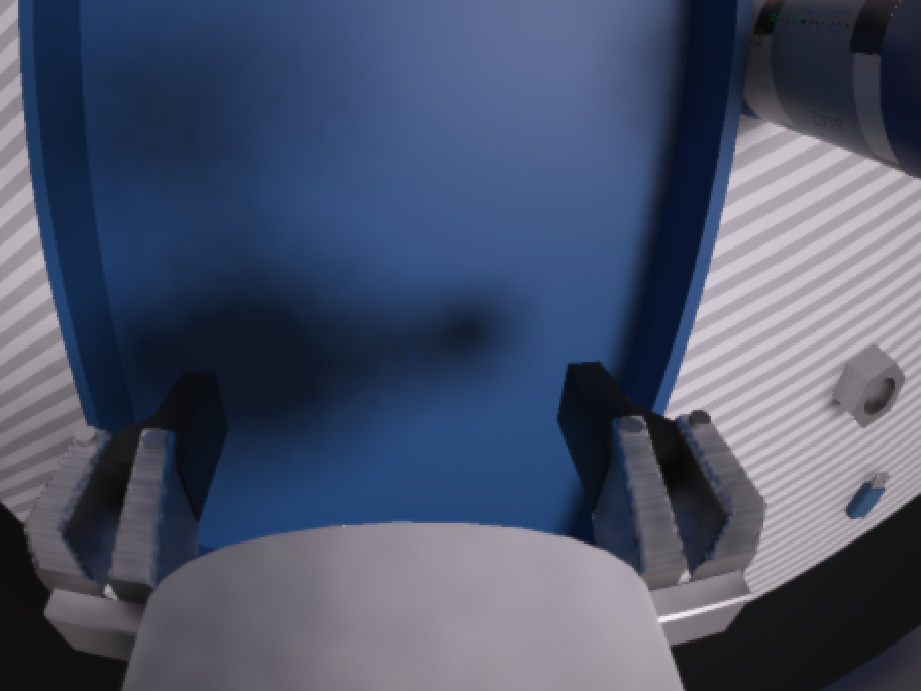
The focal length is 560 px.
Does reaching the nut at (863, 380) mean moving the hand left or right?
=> right
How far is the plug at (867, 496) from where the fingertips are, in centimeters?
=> 30.9
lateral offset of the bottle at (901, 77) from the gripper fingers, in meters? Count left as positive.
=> -0.097
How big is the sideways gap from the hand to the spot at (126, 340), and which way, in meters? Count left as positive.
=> 0.093
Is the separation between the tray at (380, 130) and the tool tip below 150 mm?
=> yes
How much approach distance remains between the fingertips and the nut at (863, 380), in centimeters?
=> 4.2
